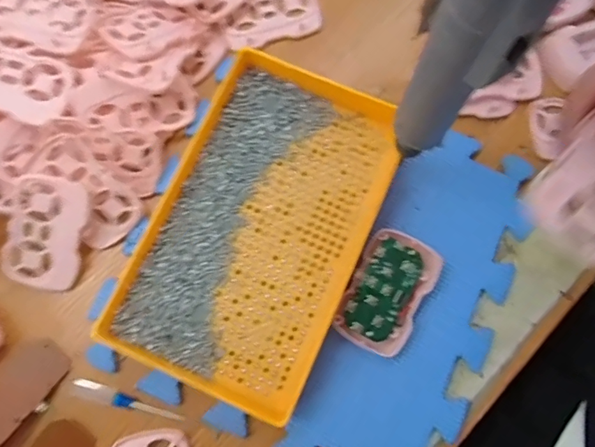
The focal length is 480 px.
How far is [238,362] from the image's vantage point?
35.3 centimetres

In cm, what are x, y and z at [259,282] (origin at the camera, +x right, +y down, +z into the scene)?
(-2.9, 4.5, 36.6)

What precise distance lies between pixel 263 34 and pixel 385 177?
0.558 feet

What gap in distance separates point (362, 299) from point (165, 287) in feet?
0.48

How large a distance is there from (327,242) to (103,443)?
0.743 ft

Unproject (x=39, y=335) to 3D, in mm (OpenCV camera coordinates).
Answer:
(-202, 88, 380)

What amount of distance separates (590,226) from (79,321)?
1.187 ft

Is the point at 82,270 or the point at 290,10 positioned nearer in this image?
the point at 82,270

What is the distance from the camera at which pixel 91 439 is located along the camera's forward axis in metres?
0.37

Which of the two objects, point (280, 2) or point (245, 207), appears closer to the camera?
point (245, 207)

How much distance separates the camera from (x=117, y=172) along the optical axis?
1.252 feet

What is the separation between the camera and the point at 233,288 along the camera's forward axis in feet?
1.19

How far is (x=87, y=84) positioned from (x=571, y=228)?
35.3cm

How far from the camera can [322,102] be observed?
0.40 metres

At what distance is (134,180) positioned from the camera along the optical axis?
0.39 m

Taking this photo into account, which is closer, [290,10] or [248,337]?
[248,337]

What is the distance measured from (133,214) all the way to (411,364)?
0.24 m

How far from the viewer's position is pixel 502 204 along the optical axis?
39.1 cm

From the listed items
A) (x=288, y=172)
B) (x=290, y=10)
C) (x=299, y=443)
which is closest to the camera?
(x=299, y=443)

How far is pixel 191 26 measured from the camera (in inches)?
16.33

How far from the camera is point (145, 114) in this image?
0.39 metres

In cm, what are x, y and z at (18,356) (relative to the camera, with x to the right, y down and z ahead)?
(-21.4, 10.2, 37.1)

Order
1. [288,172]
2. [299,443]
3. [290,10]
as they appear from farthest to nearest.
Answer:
[290,10] → [288,172] → [299,443]
